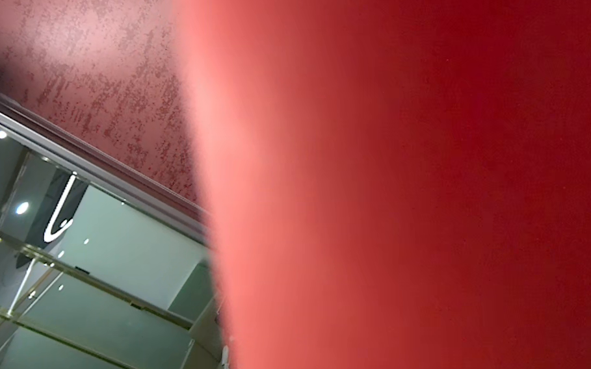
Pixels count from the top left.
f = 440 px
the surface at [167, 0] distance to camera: 26.4 inches
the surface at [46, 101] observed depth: 30.7 inches
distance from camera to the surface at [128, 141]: 31.0 inches
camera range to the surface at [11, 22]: 28.7 inches
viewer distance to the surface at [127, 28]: 27.6 inches
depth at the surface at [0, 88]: 30.8 inches
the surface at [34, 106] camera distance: 30.9 inches
